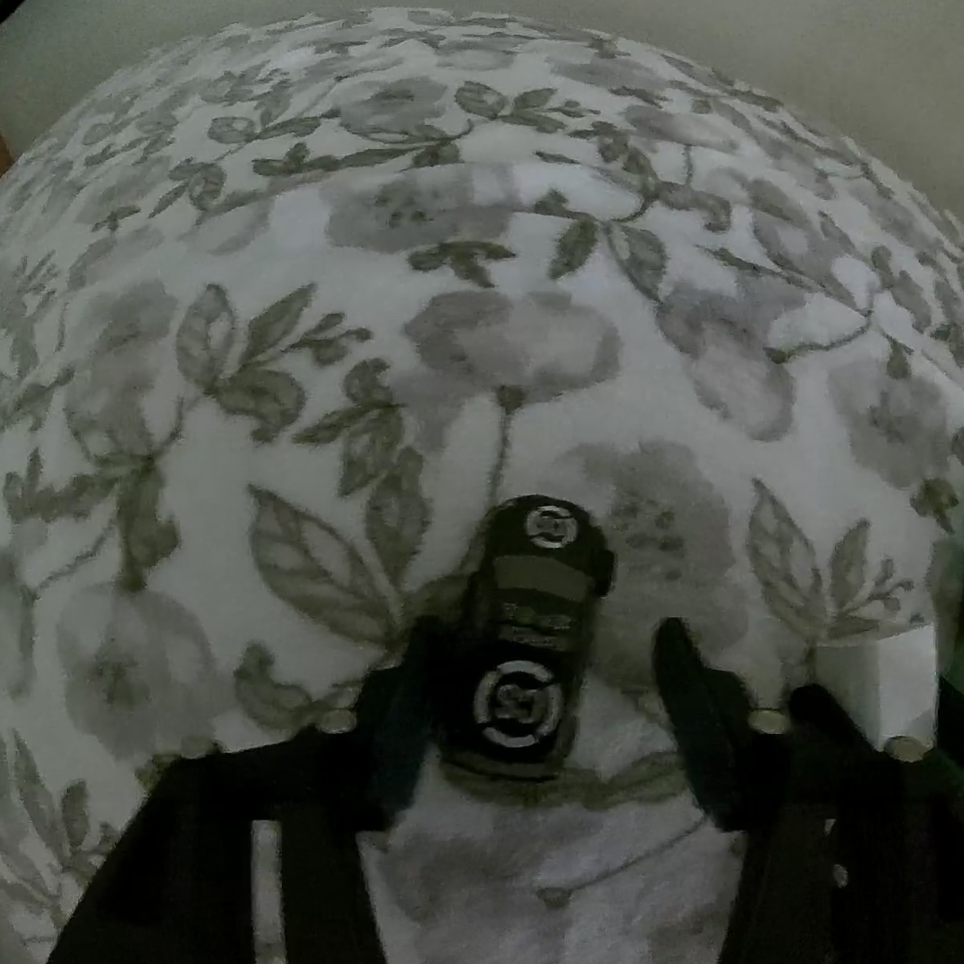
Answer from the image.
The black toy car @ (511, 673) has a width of 3.0 centimeters.
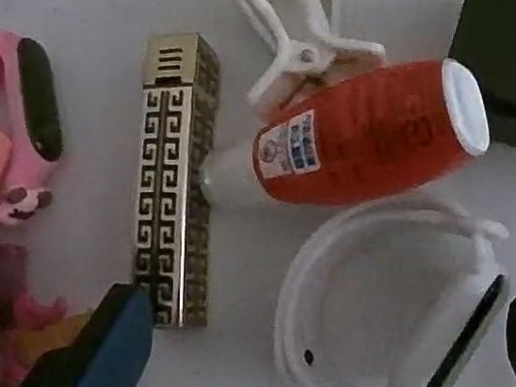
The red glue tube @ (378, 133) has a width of 2.6 centimeters.
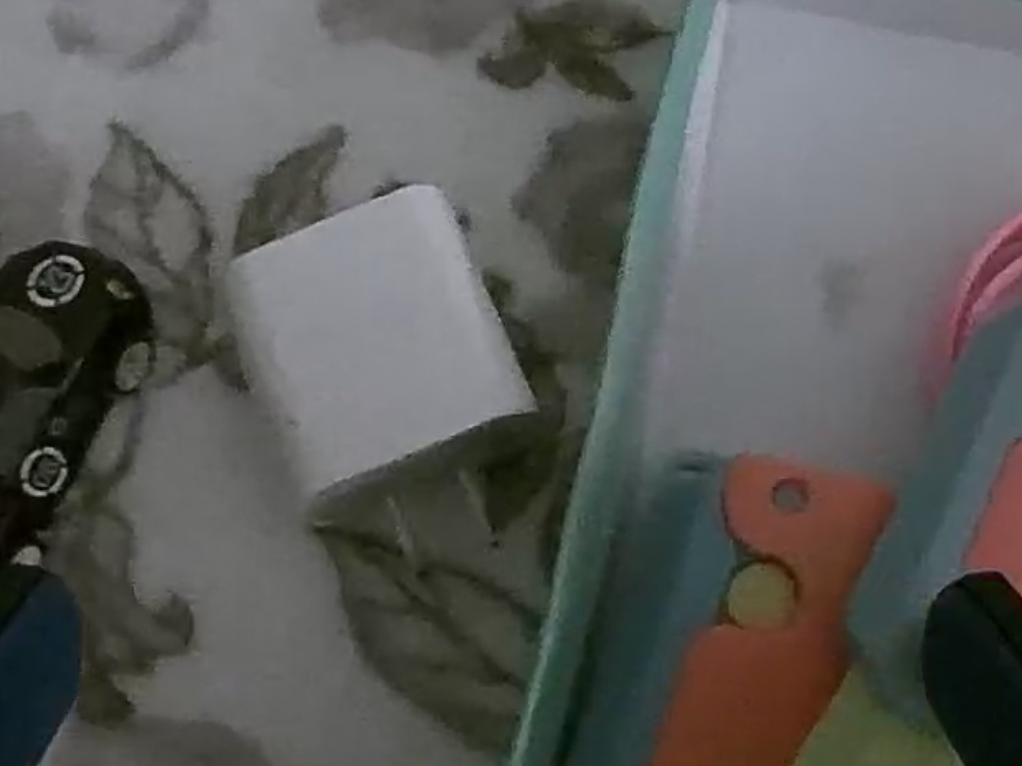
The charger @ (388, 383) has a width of 3.8 centimeters.
